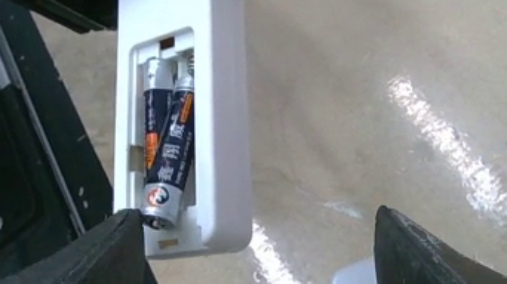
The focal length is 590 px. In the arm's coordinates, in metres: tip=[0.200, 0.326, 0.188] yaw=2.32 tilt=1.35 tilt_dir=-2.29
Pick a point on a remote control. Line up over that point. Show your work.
Remote control: pixel (355, 283)
Spot straight below the gripper: (262, 225)
Gap right in the picture ≈ -0.016 m (measured parallel to the ground, though from here the point appears right of the landing spot)
Gap up in the picture ≈ 0.019 m (measured parallel to the ground, though from here the point appears below the landing spot)
Picture right, in the arm's axes = (cos(yaw), sin(yaw)) = (cos(2.32), sin(2.32)) = (-0.681, 0.732)
Picture up, in the arm's axes = (-sin(yaw), cos(yaw)) = (-0.732, -0.681)
Move = gap right × picture right + gap up × picture up = -0.016 × (-0.681, 0.732) + 0.019 × (-0.732, -0.681) = (-0.003, -0.025) m
New position = tip + move = (0.200, 0.326) + (-0.003, -0.025) = (0.197, 0.301) m
Length of the move = √((-0.003)² + (-0.025)²) = 0.025 m
Already lined up (within 0.02 m)? 0.025 ≥ 0.02, so no
